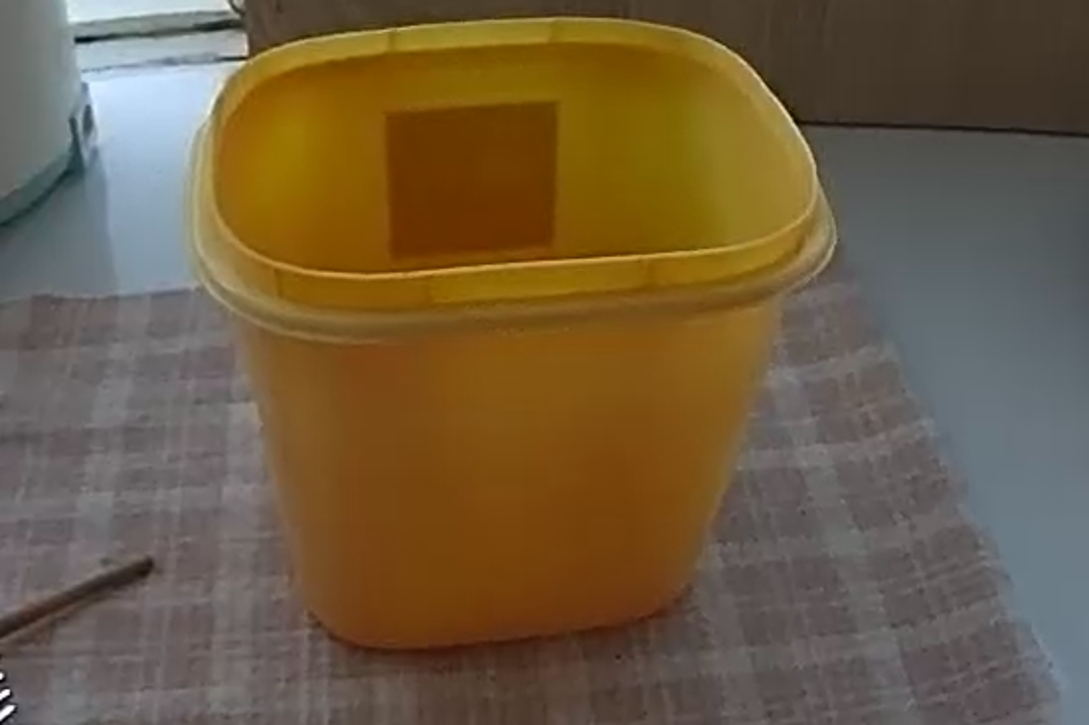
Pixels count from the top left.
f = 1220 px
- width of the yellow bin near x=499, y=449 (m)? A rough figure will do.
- ~0.12 m
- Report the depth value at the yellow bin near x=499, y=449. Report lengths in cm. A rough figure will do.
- ~28 cm
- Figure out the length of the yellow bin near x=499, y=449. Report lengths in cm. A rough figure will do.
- ~17 cm
